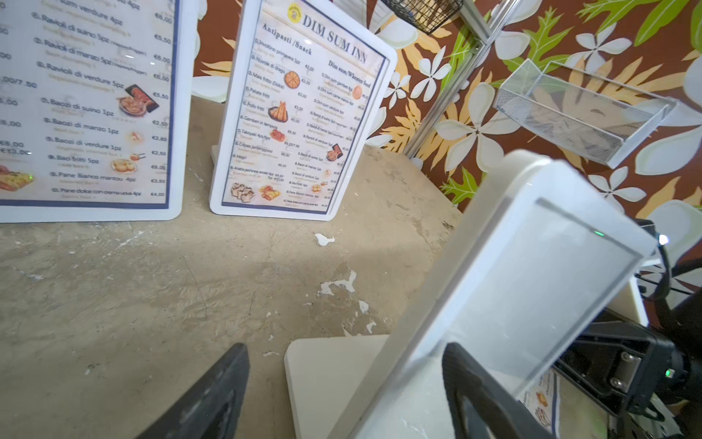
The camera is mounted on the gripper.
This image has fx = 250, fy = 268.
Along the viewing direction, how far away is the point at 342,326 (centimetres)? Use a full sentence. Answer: In camera coordinates, the point at 342,326 has a depth of 25.6 cm.
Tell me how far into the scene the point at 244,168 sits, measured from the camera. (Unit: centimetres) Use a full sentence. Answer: From the viewpoint of this photo, the point at 244,168 is 26.2 cm away.
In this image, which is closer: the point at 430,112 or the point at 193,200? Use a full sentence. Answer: Of the point at 193,200 and the point at 430,112, the one nearer the lens is the point at 193,200.
